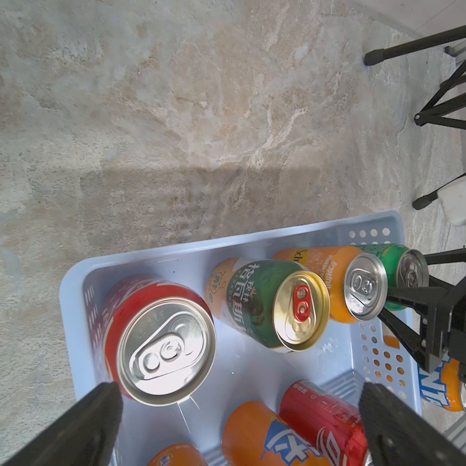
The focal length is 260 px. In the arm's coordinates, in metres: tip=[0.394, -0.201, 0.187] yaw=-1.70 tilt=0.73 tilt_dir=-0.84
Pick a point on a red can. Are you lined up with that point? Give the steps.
Red can: at (155, 319)
Going straight down, the gripper lands at: (189, 347)
Error right in the picture ≈ -0.018 m
Error up in the picture ≈ 0.017 m
Picture right, in the arm's axes = (cos(yaw), sin(yaw)) = (cos(-1.70), sin(-1.70)) = (-0.129, -0.992)
Picture up, in the arm's axes = (-sin(yaw), cos(yaw)) = (0.992, -0.129)
Move = error right × picture right + error up × picture up = -0.018 × (-0.129, -0.992) + 0.017 × (0.992, -0.129) = (0.019, 0.016) m
Target = tip + move = (0.394, -0.201) + (0.019, 0.016) = (0.413, -0.185) m
Length of the move = √(0.019² + 0.016²) = 0.025 m
Lined up (within 0.02 m)? 0.025 ≥ 0.02, so no
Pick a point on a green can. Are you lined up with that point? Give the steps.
Green can: at (404, 261)
Going straight down, the gripper lands at: (189, 347)
Error right in the picture ≈ 0.205 m
Error up in the picture ≈ 0.044 m
Picture right, in the arm's axes = (cos(yaw), sin(yaw)) = (cos(-1.70), sin(-1.70)) = (-0.129, -0.992)
Picture up, in the arm's axes = (-sin(yaw), cos(yaw)) = (0.992, -0.129)
Move = error right × picture right + error up × picture up = 0.205 × (-0.129, -0.992) + 0.044 × (0.992, -0.129) = (0.017, -0.209) m
Target = tip + move = (0.394, -0.201) + (0.017, -0.209) = (0.411, -0.410) m
Length of the move = √(0.017² + (-0.209)²) = 0.210 m
Lined up (within 0.02 m)? 0.210 ≥ 0.02, so no
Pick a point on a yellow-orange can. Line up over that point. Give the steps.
Yellow-orange can: at (352, 270)
Going straight down, the gripper lands at: (189, 347)
Error right in the picture ≈ 0.134 m
Error up in the picture ≈ 0.037 m
Picture right, in the arm's axes = (cos(yaw), sin(yaw)) = (cos(-1.70), sin(-1.70)) = (-0.129, -0.992)
Picture up, in the arm's axes = (-sin(yaw), cos(yaw)) = (0.992, -0.129)
Move = error right × picture right + error up × picture up = 0.134 × (-0.129, -0.992) + 0.037 × (0.992, -0.129) = (0.019, -0.138) m
Target = tip + move = (0.394, -0.201) + (0.019, -0.138) = (0.413, -0.339) m
Length of the move = √(0.019² + (-0.138)²) = 0.139 m
Lined up before moving (within 0.02 m)? 0.139 ≥ 0.02, so no
